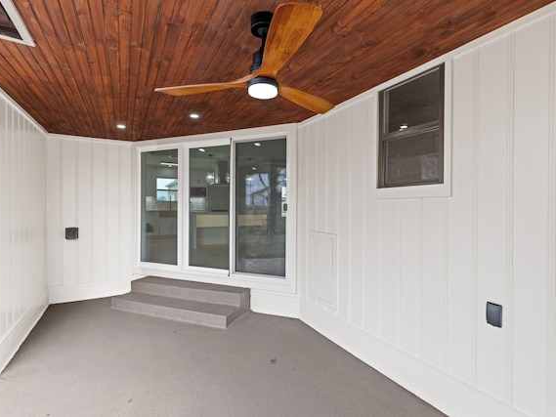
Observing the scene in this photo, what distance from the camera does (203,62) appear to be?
2.14 metres

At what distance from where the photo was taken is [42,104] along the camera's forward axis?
3.07 m

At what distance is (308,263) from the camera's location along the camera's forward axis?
3638 millimetres

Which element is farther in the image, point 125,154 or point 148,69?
point 125,154

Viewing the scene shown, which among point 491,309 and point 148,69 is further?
point 148,69

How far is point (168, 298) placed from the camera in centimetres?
413

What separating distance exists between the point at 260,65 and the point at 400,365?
242 centimetres

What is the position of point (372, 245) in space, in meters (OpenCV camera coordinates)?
(0.85, 0.33, 2.71)

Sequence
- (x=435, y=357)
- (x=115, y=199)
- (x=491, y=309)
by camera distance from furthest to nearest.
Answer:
(x=115, y=199), (x=435, y=357), (x=491, y=309)

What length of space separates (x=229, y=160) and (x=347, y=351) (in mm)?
2783

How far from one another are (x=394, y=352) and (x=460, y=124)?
5.96 ft

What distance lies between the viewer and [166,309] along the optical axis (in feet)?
12.4

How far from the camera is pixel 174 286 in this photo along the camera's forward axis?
418 cm

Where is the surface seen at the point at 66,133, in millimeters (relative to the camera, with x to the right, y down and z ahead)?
(-2912, -1039, 4242)

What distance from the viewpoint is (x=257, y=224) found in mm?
4106

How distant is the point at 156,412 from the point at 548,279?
2524 millimetres

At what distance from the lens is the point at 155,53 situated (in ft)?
6.63

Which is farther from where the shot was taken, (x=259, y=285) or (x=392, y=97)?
(x=259, y=285)

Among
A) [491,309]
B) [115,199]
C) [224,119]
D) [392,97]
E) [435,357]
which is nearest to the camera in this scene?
[491,309]

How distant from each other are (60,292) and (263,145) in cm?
355

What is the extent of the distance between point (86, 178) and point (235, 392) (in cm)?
378

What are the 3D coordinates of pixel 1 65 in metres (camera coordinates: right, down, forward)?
(-1.99, -1.03, 2.22)

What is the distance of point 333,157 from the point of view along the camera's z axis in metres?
3.22
